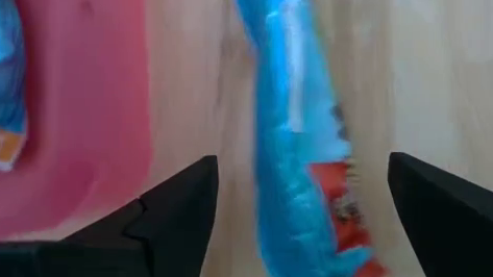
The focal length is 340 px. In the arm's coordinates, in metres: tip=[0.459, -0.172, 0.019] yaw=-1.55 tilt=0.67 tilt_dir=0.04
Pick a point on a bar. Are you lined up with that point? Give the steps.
Bar: at (293, 123)
Spot straight below the gripper: (301, 164)
Offset right in the picture ≈ -0.003 m
Offset up in the picture ≈ 0.011 m
Picture right, in the arm's axes = (cos(yaw), sin(yaw)) = (cos(-1.55), sin(-1.55)) = (0.021, -1.000)
Picture up, in the arm's axes = (-sin(yaw), cos(yaw)) = (1.000, 0.021)
Move = offset right × picture right + offset up × picture up = -0.003 × (0.021, -1.000) + 0.011 × (1.000, 0.021) = (0.011, 0.003) m
New position = tip + move = (0.459, -0.172) + (0.011, 0.003) = (0.470, -0.169) m
Distance to move = √(0.011² + 0.003²) = 0.011 m
Lined up (within 0.02 m)? 0.011 < 0.02, so yes
